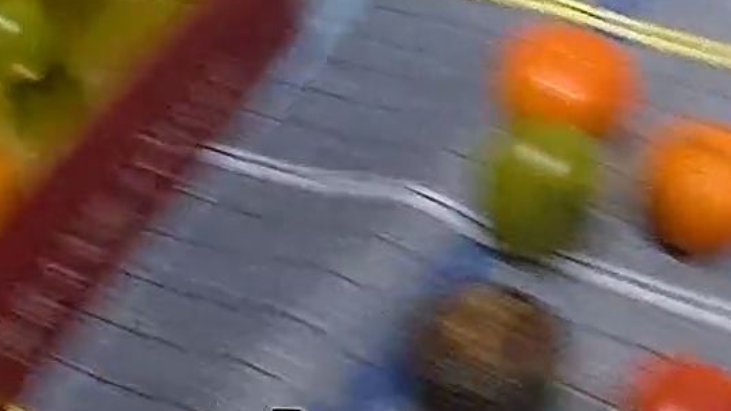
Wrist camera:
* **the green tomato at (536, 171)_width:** 3 centimeters
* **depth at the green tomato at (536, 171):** 21 centimeters
